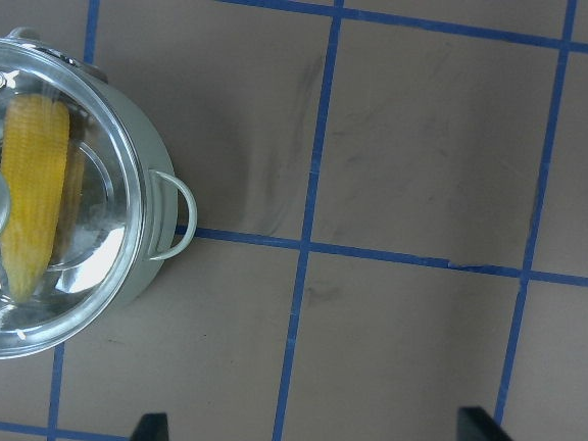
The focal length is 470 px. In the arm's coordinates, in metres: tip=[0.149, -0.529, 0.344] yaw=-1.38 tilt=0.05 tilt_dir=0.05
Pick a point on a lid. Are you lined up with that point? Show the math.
Lid: at (43, 193)
Spot straight below the gripper: (284, 287)
Error right in the picture ≈ -0.201 m
Error up in the picture ≈ 0.095 m
Picture right, in the arm's axes = (cos(yaw), sin(yaw)) = (cos(-1.38), sin(-1.38)) = (0.190, -0.982)
Picture up, in the arm's axes = (-sin(yaw), cos(yaw)) = (0.982, 0.190)
Move = error right · picture right + error up · picture up = -0.201 · (0.190, -0.982) + 0.095 · (0.982, 0.190) = (0.055, 0.215) m
Target = tip + move = (0.149, -0.529) + (0.055, 0.215) = (0.204, -0.314) m
Distance to move = √(0.055² + 0.215²) = 0.222 m
Lined up (within 0.02 m)? 0.222 ≥ 0.02, so no
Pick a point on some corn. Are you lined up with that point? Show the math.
Corn: at (37, 125)
Spot straight below the gripper: (284, 287)
Error right in the picture ≈ -0.203 m
Error up in the picture ≈ 0.150 m
Picture right, in the arm's axes = (cos(yaw), sin(yaw)) = (cos(-1.38), sin(-1.38)) = (0.190, -0.982)
Picture up, in the arm's axes = (-sin(yaw), cos(yaw)) = (0.982, 0.190)
Move = error right · picture right + error up · picture up = -0.203 · (0.190, -0.982) + 0.150 · (0.982, 0.190) = (0.109, 0.228) m
Target = tip + move = (0.149, -0.529) + (0.109, 0.228) = (0.258, -0.301) m
Distance to move = √(0.109² + 0.228²) = 0.253 m
Lined up (within 0.02 m)? 0.253 ≥ 0.02, so no
